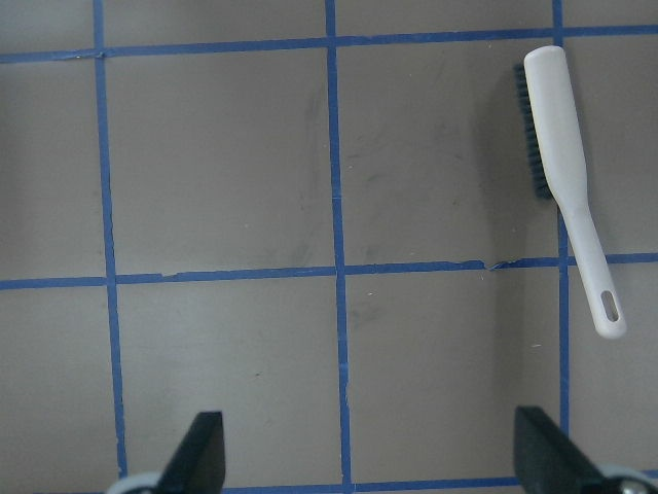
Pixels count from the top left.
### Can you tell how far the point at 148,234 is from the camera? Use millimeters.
508 mm.

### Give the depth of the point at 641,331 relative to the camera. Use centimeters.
51.3 cm.

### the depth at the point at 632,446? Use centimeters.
51.9 cm.

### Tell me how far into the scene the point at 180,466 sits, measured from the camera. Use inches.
4.4 in.

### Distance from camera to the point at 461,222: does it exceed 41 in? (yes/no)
No.

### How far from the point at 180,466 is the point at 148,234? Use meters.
0.431 m.

